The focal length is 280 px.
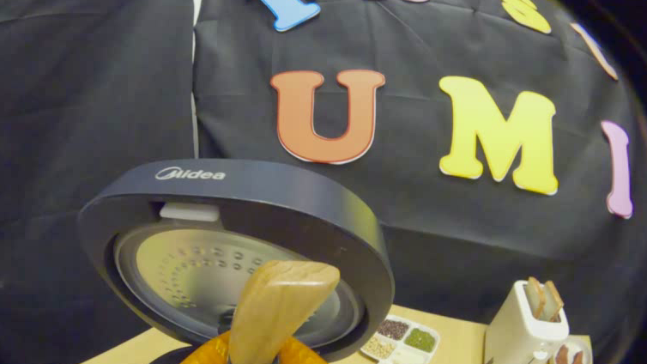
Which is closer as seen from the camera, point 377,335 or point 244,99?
point 377,335

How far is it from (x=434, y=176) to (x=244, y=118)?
0.571 meters

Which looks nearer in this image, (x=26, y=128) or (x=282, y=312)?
(x=282, y=312)

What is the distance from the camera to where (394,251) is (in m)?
0.696

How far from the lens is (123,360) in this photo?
0.904ft

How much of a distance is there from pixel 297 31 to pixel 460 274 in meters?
0.897

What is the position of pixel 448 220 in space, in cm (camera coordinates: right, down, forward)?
(33.0, 9.4, 65.6)

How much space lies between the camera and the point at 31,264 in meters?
0.419

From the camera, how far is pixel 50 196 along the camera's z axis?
50.6 centimetres

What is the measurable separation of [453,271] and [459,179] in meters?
0.264

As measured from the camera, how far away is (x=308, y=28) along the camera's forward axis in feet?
2.383

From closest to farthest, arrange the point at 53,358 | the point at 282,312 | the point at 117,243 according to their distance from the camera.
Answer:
the point at 282,312 < the point at 117,243 < the point at 53,358

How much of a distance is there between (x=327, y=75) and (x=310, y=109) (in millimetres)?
128

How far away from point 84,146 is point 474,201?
3.692 feet

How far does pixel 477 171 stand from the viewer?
637mm

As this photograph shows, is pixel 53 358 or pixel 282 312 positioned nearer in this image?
pixel 282 312

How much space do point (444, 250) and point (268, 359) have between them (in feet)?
2.200

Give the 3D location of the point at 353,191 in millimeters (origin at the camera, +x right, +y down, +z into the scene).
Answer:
(82, 28, 734)

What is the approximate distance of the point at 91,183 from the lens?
2.027 feet

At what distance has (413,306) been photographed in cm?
67.0

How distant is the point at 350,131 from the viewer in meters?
0.730

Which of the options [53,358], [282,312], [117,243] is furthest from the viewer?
[53,358]

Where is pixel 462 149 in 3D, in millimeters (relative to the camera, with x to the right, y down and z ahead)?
(370, -108, 652)
